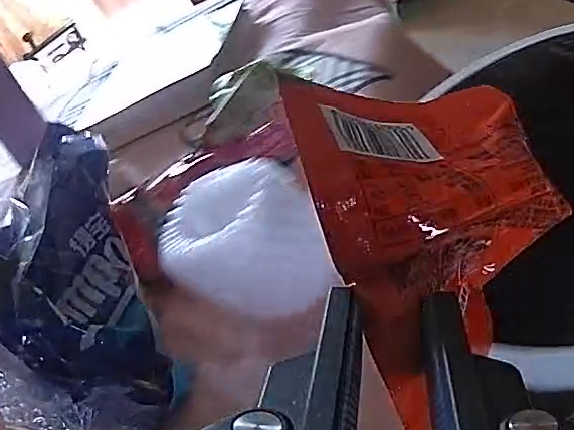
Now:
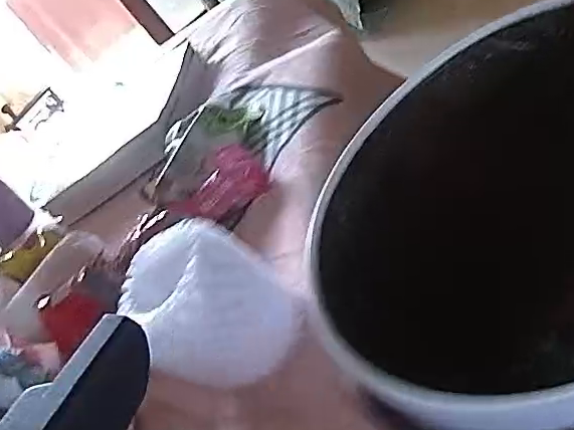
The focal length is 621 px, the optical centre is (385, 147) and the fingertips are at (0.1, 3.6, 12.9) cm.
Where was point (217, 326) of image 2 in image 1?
[263, 261]
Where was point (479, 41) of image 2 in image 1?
[536, 44]
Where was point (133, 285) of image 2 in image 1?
[182, 213]
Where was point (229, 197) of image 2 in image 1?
[278, 148]
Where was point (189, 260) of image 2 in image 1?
[253, 194]
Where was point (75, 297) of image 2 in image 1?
[118, 216]
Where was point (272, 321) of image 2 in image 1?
[316, 266]
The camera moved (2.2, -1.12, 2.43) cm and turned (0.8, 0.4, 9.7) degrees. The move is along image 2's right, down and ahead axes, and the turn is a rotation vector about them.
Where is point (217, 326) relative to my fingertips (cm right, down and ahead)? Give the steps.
In image 1: (263, 261)
Lens distortion: too large to triangulate
Depth by eye ≈ 21.7 cm
Right of the camera ≈ -6.2 cm
Down from the camera ≈ 6.6 cm
From the fingertips = (right, down, depth) - fingertips = (-6.2, 6.6, 21.7) - (0.1, 3.6, 12.9) = (-6.3, 3.0, 8.8) cm
Is that point where the fingertips would close? no
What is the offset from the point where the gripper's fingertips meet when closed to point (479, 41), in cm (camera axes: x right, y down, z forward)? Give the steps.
In image 1: (536, 44)
Lens distortion: too large to triangulate
Depth by eye ≈ 29.8 cm
Right of the camera = (x - centre x) · depth / focal length = (479 - 385) · 29.8 / 621 = 4.5 cm
Down from the camera = (y - centre y) · depth / focal length = (41 - 147) · 29.8 / 621 = -5.1 cm
From the fingertips = (right, down, depth) - fingertips = (4.5, -5.1, 29.8) - (0.1, 3.6, 12.9) = (4.4, -8.7, 16.9) cm
Is that point where the fingertips would close? no
